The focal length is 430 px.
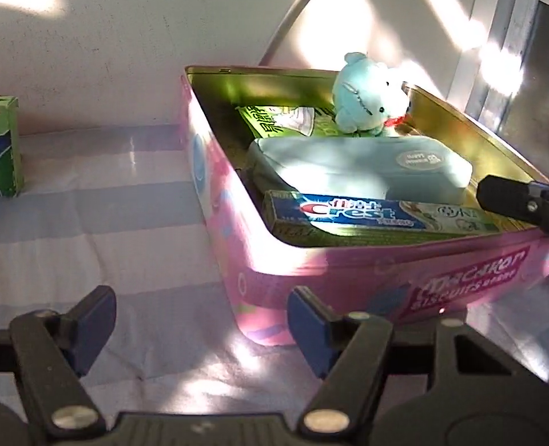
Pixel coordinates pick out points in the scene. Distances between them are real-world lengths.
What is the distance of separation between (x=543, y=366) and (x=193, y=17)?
1.481ft

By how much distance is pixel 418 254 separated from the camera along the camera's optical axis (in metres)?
0.227

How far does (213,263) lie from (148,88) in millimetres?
243

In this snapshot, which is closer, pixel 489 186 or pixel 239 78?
pixel 489 186

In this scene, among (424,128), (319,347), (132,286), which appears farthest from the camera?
(424,128)

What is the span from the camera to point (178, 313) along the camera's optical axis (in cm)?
24.6

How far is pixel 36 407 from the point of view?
0.058 metres

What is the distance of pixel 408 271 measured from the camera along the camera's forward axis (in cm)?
23.3

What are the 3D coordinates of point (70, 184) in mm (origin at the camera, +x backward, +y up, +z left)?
(-326, 31, 169)

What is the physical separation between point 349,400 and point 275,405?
15.6cm

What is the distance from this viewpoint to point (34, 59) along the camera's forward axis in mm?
349

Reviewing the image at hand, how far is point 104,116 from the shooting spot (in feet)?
1.395

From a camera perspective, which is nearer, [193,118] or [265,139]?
[193,118]

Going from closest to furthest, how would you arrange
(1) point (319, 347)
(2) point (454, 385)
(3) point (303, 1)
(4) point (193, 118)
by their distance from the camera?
1. (2) point (454, 385)
2. (1) point (319, 347)
3. (4) point (193, 118)
4. (3) point (303, 1)

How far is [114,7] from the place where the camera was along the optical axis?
0.358m

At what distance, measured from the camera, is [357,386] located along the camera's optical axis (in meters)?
0.073

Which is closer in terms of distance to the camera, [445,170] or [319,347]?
[319,347]

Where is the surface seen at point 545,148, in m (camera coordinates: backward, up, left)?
(-0.575, 0.106, -0.438)

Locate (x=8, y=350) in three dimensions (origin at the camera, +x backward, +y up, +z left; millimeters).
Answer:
(-81, -31, 59)

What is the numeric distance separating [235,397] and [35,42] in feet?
1.189

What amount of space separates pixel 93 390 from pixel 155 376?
0.034 meters

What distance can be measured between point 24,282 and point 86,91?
244 millimetres

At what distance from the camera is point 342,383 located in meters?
0.074
